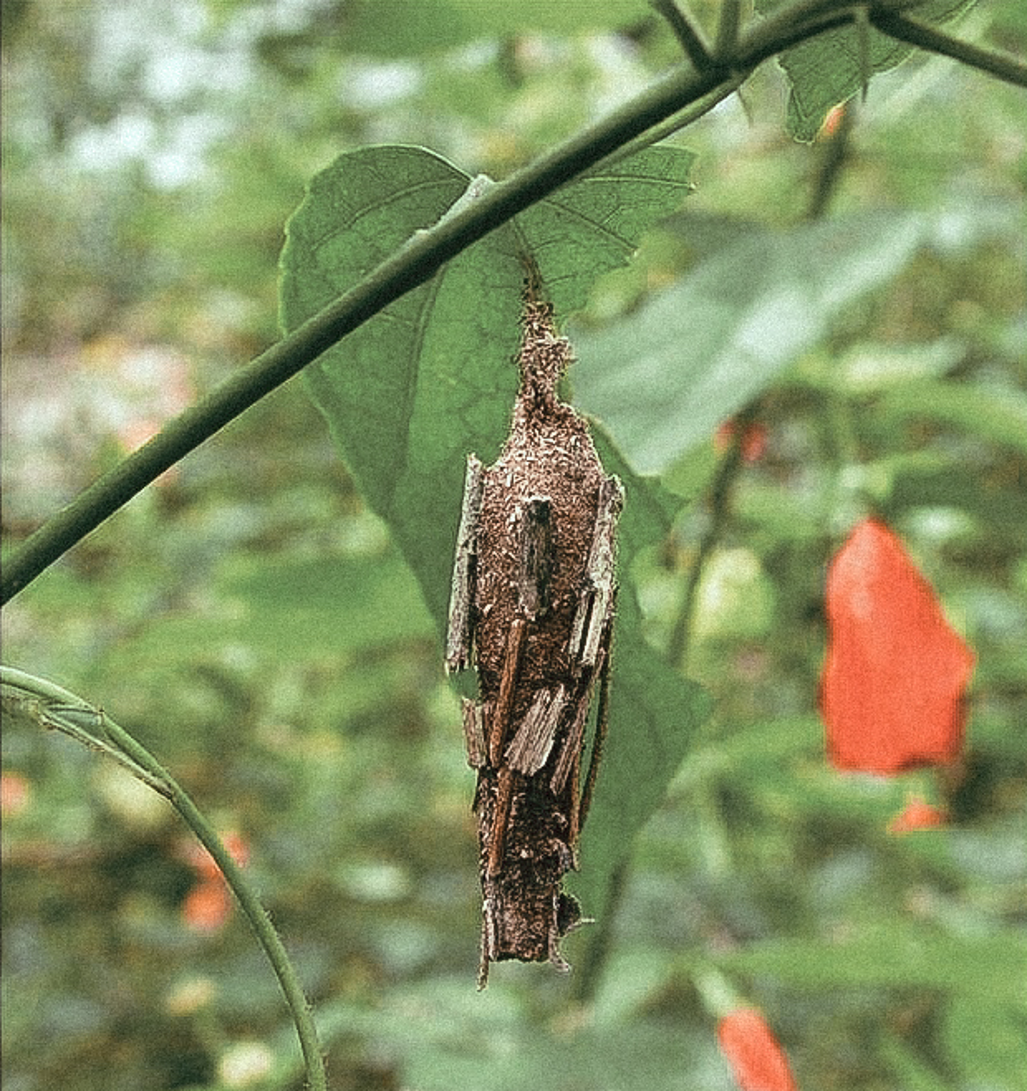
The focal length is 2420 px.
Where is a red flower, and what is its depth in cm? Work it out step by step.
Position in the image: (890, 663)
Edges: (870, 520), (903, 768)
Size in the image = √((903 - 870)² + (768 - 520)²) = 250 px
True size ≈ 2.5 cm
Distance = focal length × true size / size in the image = 2420 × 2.5 / 250 = 24.2 cm
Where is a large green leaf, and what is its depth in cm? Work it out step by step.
Position in the image: (471, 391)
Edges: (391, 148), (630, 843)
Size in the image = √((630 - 391)² + (843 - 148)²) = 735 px
True size ≈ 4.9 cm
Distance = focal length × true size / size in the image = 2420 × 4.9 / 735 = 16.1 cm
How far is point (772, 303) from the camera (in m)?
0.237
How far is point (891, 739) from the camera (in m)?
0.233
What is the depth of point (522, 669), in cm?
13.7
